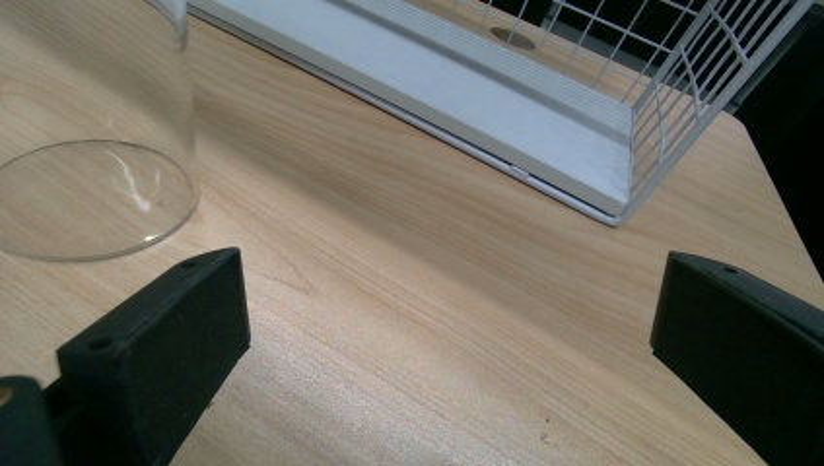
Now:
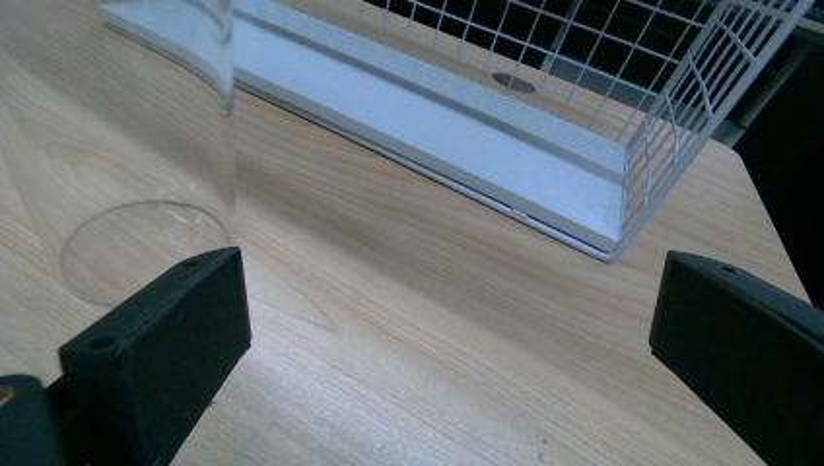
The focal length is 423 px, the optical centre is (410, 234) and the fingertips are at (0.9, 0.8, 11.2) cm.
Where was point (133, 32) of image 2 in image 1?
out of view
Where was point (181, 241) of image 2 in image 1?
[134, 187]
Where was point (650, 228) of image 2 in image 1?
[657, 194]
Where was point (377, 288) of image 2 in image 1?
[361, 246]
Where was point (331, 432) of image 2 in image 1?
[303, 408]
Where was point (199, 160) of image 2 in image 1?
[153, 96]
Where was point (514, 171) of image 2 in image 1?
[515, 126]
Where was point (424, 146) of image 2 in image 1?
[418, 95]
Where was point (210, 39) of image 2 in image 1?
out of view
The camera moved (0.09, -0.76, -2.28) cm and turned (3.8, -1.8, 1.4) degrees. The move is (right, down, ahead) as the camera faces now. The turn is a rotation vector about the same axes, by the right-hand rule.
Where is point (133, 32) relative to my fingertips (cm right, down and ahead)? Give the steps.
In image 1: out of view, so can't triangulate
Estimated depth: about 9.9 cm
Right of the camera = (x - centre x) * depth / focal length = (133 - 410) * 9.9 / 423 = -6.5 cm
Down from the camera = (y - centre y) * depth / focal length = (32 - 234) * 9.9 / 423 = -4.7 cm
From the fingertips = (right, down, depth) - fingertips = (-6.5, -4.7, 9.9) - (0.9, 0.8, 11.2) = (-7.4, -5.5, -1.3) cm
Between the fingers? no
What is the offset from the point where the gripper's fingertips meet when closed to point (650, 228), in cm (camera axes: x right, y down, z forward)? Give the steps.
In image 1: (657, 194)
Lens distortion: small
With the camera's turn undone = (657, 194) rotated by (-3.8, 1.8, -1.4) degrees = (673, 215)
Shift in x = 673 - 650 = 23 px
Pixels from centre = 673 - 410 = 263 px
Depth = (focal length * move right - pixels from centre * move ahead) / shift = (423 * 0.09 - 263 * (-2.28)) / 23 = (38.07 - (-599.64)) / 23 = 637.71 / 23 = 27.7 cm
Right of the camera = (x - centre x) * depth / focal length = (650 - 410) * 27.7 / 423 = 15.7 cm
Down from the camera = (y - centre y) * depth / focal length = (228 - 234) * 27.7 / 423 = -0.4 cm
From the fingertips = (right, down, depth) - fingertips = (15.7, -0.4, 27.7) - (0.9, 0.8, 11.2) = (14.8, -1.2, 16.5) cm
Between the fingers? no
